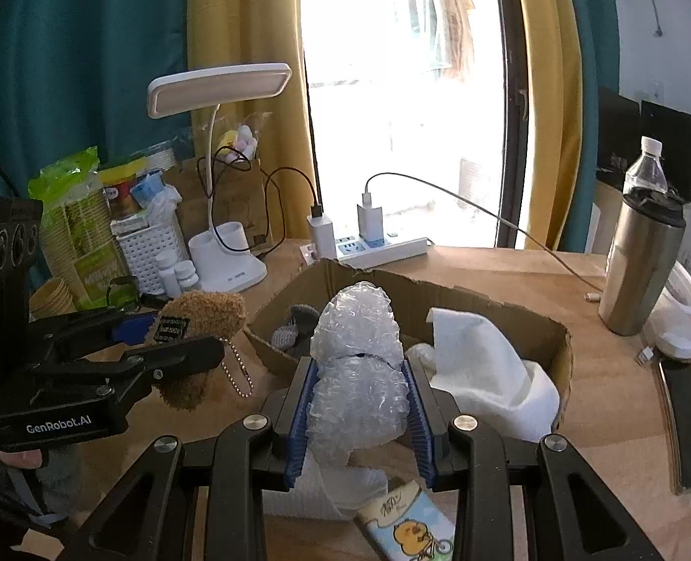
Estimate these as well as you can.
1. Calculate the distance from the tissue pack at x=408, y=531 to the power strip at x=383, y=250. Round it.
0.36 metres
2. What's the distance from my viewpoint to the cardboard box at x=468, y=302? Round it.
0.26 metres
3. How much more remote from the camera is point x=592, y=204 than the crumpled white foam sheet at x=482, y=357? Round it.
0.63 metres
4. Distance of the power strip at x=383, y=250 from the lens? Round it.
0.44 metres
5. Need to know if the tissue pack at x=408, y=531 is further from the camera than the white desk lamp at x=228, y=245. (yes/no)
no
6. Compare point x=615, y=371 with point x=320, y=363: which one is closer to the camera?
point x=320, y=363
